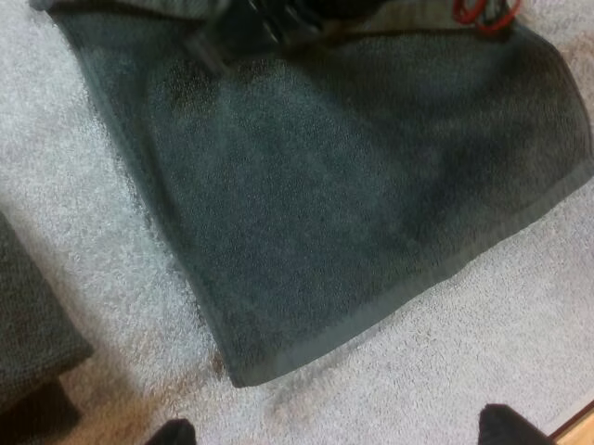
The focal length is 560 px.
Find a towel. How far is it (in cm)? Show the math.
Position in the image: (343, 185)
Edges: (145, 203), (481, 36)
Apparent span = sqrt((481 - 145)**2 + (203 - 36)**2) = 375 px
Physical span ~ 23.1 cm
Depth = focal length * physical span / apparent span = 560 * 23.1 / 375 = 34.5 cm
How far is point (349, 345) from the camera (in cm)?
32.1
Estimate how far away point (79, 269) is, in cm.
29.6
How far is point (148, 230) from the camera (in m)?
0.307
